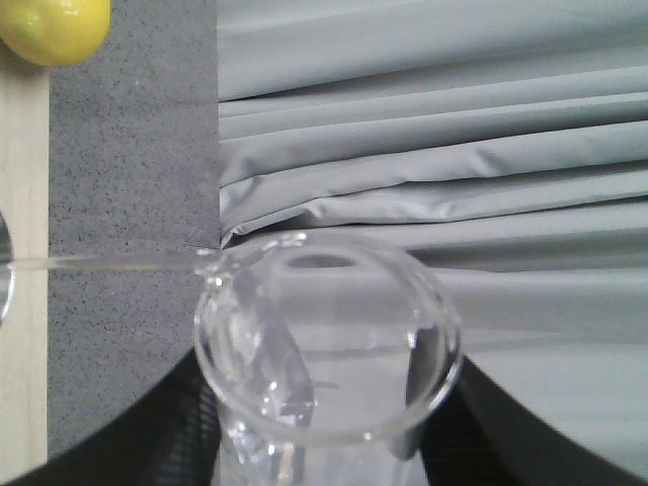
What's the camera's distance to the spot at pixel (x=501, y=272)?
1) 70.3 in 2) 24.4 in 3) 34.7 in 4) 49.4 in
2
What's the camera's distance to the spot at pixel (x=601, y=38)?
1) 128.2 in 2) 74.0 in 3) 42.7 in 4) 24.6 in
4
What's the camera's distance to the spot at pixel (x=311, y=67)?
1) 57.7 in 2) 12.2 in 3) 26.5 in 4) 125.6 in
3
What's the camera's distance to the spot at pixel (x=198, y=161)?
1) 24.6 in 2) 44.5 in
1
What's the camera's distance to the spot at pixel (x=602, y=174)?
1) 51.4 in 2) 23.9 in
2
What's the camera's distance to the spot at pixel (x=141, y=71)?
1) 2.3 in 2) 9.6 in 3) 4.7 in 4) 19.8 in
4
